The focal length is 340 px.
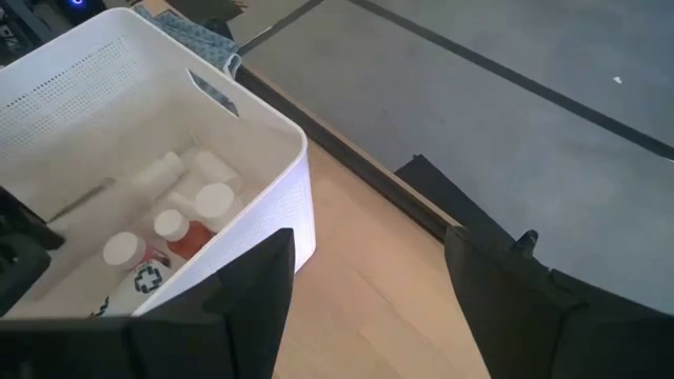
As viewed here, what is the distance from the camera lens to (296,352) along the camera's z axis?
371 millimetres

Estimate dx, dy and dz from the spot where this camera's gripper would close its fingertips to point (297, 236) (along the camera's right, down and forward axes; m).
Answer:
(-0.047, 0.023, 0.205)

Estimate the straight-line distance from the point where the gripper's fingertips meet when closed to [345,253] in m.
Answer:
0.311

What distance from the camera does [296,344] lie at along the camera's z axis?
1.227 ft

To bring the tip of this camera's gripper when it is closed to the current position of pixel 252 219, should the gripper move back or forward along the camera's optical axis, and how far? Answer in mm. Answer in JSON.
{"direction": "forward", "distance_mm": 125}

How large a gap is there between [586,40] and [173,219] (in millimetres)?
2002

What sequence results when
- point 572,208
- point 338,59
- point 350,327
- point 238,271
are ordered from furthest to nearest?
1. point 338,59
2. point 572,208
3. point 350,327
4. point 238,271

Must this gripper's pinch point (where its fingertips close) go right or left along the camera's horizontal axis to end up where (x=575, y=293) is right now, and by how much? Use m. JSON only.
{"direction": "right", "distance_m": 0.034}

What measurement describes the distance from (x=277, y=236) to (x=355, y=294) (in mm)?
315

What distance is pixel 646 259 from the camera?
1.141 m

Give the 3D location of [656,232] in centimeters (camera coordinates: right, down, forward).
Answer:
(109.3, 14.3, 117.9)

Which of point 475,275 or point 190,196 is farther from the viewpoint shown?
point 190,196

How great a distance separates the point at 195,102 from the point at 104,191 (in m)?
0.187

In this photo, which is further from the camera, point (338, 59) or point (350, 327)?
point (338, 59)

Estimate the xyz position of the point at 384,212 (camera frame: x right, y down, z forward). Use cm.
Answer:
(5.8, 2.7, 43.2)

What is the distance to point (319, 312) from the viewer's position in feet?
1.266

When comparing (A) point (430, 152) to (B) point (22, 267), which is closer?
(B) point (22, 267)

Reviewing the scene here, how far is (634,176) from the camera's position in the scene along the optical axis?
4.213 feet

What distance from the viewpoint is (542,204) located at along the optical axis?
126.7 cm

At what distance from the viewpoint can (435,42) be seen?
1738 millimetres

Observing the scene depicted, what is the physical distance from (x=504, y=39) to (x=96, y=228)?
186.3 centimetres

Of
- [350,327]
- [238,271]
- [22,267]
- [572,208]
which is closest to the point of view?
[238,271]

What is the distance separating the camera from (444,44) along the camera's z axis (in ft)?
5.647

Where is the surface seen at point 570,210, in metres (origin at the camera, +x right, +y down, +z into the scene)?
(0.841, 0.071, 1.248)

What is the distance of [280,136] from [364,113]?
1323mm

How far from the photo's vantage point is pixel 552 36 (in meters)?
1.673

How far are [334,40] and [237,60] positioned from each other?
4.519ft
